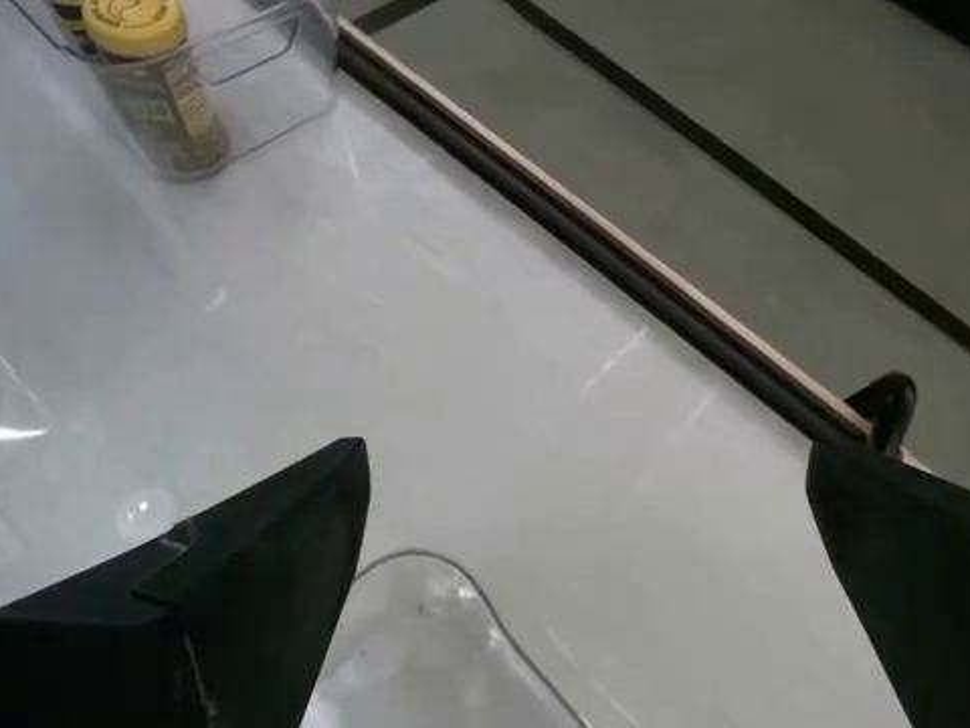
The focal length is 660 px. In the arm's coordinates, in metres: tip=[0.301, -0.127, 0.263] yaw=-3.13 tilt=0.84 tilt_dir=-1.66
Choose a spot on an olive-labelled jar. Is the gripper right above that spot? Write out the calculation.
Olive-labelled jar: at (134, 29)
Where the gripper would land: (503, 630)
Gap right in the picture ≈ -0.217 m
Gap up in the picture ≈ 0.286 m
Picture right, in the arm's axes = (cos(yaw), sin(yaw)) = (cos(-3.13), sin(-3.13)) = (-1.000, -0.012)
Picture up, in the arm's axes = (-sin(yaw), cos(yaw)) = (0.012, -1.000)
Move = gap right × picture right + gap up × picture up = -0.217 × (-1.000, -0.012) + 0.286 × (0.012, -1.000) = (0.220, -0.283) m
Goal = tip + move = (0.301, -0.127) + (0.220, -0.283) = (0.521, -0.410) m
Length of the move = √(0.220² + (-0.283)²) = 0.358 m
Lined up (within 0.02 m)? 0.358 ≥ 0.02, so no
